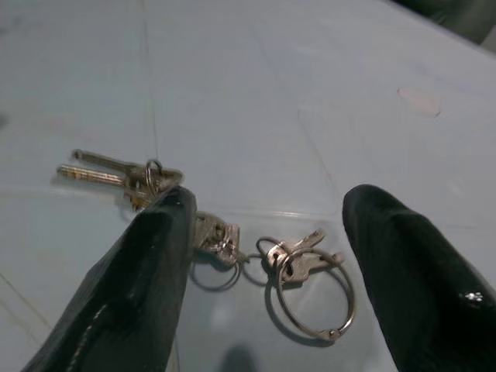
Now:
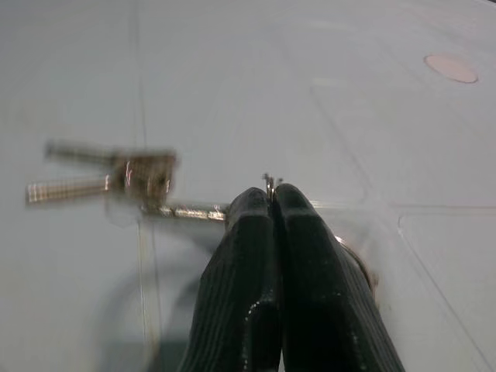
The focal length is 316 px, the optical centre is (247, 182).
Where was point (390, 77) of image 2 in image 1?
[367, 105]
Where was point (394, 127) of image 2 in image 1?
[366, 151]
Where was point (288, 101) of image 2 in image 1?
[279, 120]
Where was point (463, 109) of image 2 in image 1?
[425, 139]
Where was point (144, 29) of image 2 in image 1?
[154, 40]
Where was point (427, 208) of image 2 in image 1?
hidden
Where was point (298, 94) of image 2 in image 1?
[288, 115]
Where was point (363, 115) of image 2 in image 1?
[341, 137]
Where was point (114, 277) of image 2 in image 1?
hidden
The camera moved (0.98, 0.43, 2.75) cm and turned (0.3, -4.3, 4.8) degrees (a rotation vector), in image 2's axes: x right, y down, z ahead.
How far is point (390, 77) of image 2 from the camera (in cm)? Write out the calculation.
In image 1: (367, 105)
Lens distortion: small
Corrected for the turn = (367, 105) rotated by (-0.3, 4.3, -4.8) degrees = (388, 93)
Shift in y = 93 − 77 = 16 px
Pixels from centre = 93 − 182 = -89 px
Depth = (focal length × move down − pixels from centre × move ahead) / shift = (316 × 0.43 − (-89) × 2.75) / 16 = (135.88 − (-244.75)) / 16 = 380.63 / 16 = 23.8 cm
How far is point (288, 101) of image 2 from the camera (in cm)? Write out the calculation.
In image 1: (279, 120)
Lens distortion: small
Corrected for the turn = (279, 120) rotated by (-0.3, 4.3, -4.8) degrees = (298, 118)
Shift in y = 118 − 101 = 17 px
Pixels from centre = 118 − 182 = -64 px
Depth = (focal length × move down − pixels from centre × move ahead) / shift = (316 × 0.43 − (-64) × 2.75) / 17 = (135.88 − (-176)) / 17 = 311.88 / 17 = 18.3 cm
